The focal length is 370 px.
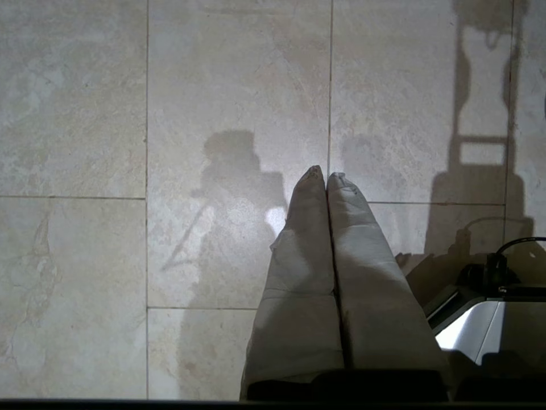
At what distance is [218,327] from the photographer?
667 millimetres

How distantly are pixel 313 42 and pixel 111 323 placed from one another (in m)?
0.613

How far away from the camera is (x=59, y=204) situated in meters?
0.667

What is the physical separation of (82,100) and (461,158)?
0.673 metres

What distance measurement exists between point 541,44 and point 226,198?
0.618 metres

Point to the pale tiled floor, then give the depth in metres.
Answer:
[57,114], 0.660 metres

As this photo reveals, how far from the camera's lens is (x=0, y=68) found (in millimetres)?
661

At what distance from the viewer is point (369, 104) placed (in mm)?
640

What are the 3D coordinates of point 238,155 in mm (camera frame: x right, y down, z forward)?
(-61, -88, 653)

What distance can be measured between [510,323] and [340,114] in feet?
1.343

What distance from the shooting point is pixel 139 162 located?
65.9 centimetres

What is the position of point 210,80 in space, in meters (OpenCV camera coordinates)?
(-0.109, -0.217, 0.650)

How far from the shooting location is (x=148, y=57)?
2.141 feet

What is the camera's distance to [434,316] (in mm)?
437

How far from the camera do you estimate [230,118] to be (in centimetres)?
65.1
